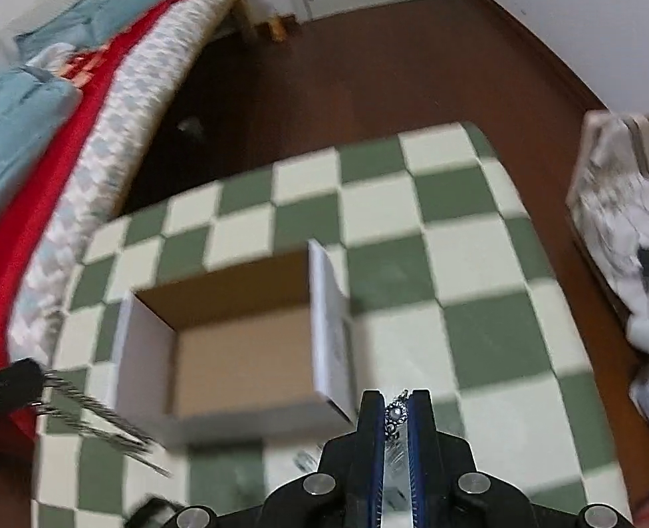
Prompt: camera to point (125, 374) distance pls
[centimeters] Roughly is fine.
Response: 29 cm

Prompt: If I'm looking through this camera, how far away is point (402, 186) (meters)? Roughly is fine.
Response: 0.40 m

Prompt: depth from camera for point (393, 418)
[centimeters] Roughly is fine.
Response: 14 cm

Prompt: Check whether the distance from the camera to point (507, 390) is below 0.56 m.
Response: yes

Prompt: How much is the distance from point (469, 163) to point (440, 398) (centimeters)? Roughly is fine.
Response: 25 cm

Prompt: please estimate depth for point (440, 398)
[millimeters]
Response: 271 mm

